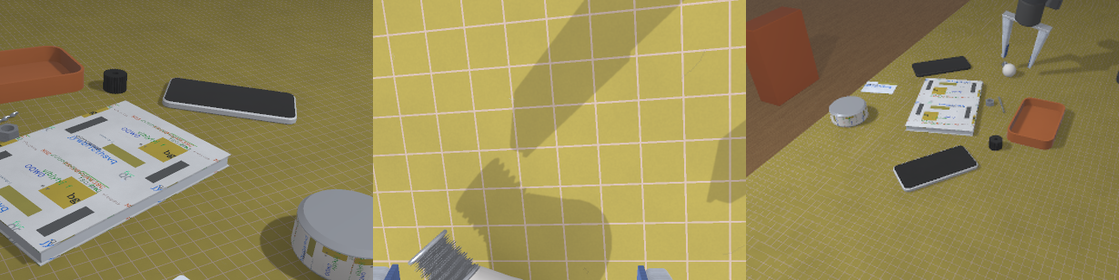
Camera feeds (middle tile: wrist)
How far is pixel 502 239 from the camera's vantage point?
0.583 ft

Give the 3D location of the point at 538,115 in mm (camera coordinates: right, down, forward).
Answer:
(-7, -8, 167)

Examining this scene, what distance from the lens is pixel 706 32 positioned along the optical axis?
0.505 ft

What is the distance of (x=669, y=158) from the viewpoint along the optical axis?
0.533ft

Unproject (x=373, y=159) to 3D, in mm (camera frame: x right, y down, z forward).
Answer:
(-67, 7, 180)

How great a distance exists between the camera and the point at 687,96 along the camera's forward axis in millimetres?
158

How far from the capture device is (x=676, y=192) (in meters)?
0.164

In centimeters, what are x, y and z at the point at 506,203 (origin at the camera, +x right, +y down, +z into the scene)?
(-1.8, 2.2, 17.5)

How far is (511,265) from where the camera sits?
179mm

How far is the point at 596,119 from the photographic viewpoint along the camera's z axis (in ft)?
0.539

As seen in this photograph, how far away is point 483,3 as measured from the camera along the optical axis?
16.4 cm

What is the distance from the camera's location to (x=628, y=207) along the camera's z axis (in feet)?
0.551
